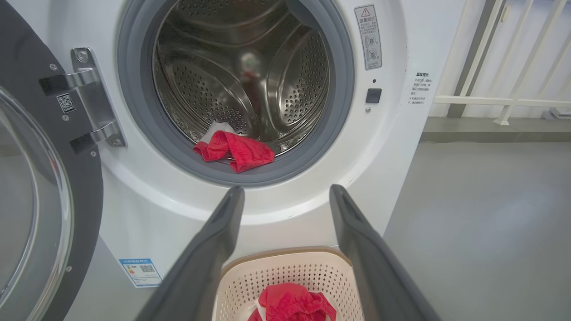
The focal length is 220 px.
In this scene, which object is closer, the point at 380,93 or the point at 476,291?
the point at 380,93

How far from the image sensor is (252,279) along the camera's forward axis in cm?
48.9

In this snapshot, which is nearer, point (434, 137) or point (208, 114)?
point (208, 114)

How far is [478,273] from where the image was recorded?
0.591 m

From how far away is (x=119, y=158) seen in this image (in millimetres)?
362

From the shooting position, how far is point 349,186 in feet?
1.368

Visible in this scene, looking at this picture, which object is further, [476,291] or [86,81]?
[476,291]

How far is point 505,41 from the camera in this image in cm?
125.5

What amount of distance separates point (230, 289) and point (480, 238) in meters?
0.810

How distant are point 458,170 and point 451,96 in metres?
0.571

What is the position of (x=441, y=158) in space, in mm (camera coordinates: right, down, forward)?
(853, -11, 1192)

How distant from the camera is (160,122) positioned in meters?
0.363

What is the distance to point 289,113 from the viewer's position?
0.425 m

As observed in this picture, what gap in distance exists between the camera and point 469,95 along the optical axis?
54.97 inches

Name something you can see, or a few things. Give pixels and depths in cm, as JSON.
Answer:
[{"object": "drum", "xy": [253, 97], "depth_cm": 41.6}, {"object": "open door", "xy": [81, 215], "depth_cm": 27.9}]

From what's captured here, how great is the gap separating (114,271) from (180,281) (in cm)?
73.3

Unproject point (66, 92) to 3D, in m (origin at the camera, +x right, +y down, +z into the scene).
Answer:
(-0.265, -0.083, 0.258)

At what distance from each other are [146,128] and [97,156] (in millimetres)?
76
